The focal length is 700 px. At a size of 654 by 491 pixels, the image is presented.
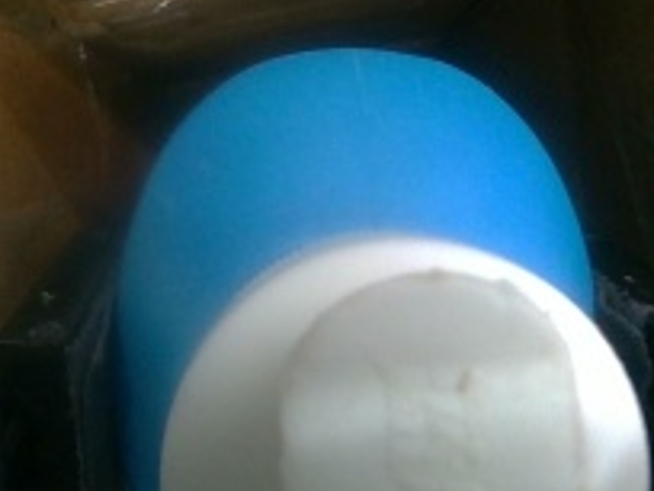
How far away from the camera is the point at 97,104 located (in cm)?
14.4

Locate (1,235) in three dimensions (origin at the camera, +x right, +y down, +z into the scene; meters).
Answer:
(-0.039, -0.001, 0.081)

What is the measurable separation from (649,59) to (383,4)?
0.076 metres

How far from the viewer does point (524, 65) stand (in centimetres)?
14.6

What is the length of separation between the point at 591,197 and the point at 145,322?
85 millimetres

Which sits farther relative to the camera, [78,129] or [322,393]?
[78,129]

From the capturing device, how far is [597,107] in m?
0.119

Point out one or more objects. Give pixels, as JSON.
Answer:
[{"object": "white cap", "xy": [357, 316]}]

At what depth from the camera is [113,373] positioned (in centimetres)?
8.1

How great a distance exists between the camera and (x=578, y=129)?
127mm

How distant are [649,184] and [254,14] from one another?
0.318 feet

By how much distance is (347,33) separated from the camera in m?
0.179

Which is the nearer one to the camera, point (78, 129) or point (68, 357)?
point (68, 357)

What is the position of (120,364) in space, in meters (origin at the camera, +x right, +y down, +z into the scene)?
(-0.025, 0.014, 0.081)

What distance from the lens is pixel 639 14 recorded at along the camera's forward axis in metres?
0.101

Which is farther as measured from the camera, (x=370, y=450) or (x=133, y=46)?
(x=133, y=46)

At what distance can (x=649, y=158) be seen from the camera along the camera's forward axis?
106 millimetres
